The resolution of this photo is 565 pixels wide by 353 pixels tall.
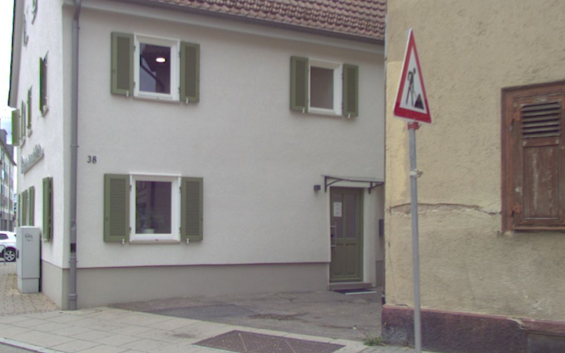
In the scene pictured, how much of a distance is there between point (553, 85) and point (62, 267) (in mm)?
7462

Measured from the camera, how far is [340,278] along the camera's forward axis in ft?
39.7

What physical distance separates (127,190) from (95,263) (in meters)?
1.37

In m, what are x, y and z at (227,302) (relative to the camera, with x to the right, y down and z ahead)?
(-1.07, 2.35, 10.52)

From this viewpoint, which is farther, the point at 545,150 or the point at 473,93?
the point at 473,93

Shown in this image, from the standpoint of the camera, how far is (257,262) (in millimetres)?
10893

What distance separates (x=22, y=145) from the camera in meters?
14.6

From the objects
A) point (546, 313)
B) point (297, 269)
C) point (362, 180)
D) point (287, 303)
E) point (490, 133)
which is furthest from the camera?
point (362, 180)

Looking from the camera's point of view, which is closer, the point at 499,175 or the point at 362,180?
the point at 499,175

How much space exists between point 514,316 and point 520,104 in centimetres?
210

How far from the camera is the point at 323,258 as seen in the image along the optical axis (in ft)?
38.3

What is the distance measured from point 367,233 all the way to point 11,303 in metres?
7.77

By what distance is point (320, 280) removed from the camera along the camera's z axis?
11.7m

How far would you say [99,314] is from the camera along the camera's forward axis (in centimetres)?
919

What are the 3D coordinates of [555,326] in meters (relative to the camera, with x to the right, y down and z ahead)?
(2.63, 1.44, 5.73)

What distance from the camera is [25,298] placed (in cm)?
1109

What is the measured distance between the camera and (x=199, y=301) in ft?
33.6

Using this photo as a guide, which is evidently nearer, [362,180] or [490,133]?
[490,133]

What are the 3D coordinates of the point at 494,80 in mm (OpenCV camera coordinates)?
(2172, -952, 6244)

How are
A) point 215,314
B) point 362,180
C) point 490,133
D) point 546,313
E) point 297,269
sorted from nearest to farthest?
1. point 546,313
2. point 490,133
3. point 215,314
4. point 297,269
5. point 362,180

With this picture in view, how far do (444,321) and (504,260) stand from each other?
91cm

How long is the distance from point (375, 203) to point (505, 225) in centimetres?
653

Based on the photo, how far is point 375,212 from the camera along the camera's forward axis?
12.6 metres
